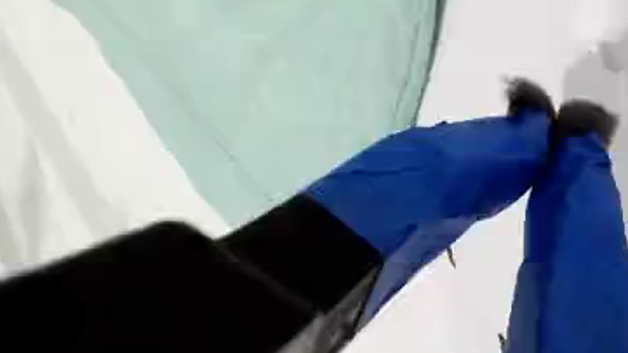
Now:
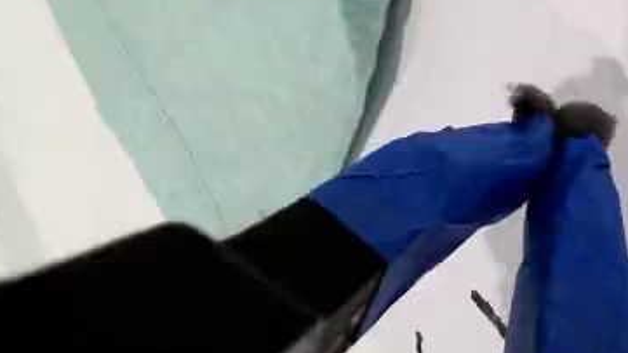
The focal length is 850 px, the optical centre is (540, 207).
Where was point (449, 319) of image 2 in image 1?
hidden
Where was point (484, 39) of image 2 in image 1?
[490, 35]
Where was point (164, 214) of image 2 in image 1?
hidden
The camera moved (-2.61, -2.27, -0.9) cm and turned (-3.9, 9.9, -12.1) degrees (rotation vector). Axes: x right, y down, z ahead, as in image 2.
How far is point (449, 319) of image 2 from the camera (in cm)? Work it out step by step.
In image 1: hidden, so can't triangulate
Depth by eye ≈ 24.8 cm
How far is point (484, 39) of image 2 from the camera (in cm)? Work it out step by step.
In image 1: (490, 35)
Lens distortion: small
With the camera's turn undone = (490, 35) rotated by (3.9, -9.9, 12.1) degrees = (384, -53)
Shift in x = 384 − 484 = -100 px
Pixels from centre = 384 − 540 = -156 px
Depth = (focal length × move right − pixels from centre × move ahead) / shift = (850 × (-2.61) − (-156) × (-0.9)) / (-100) = (-2218.5 − 140.4) / (-100) = -2358.9 / (-100) = 23.6 cm
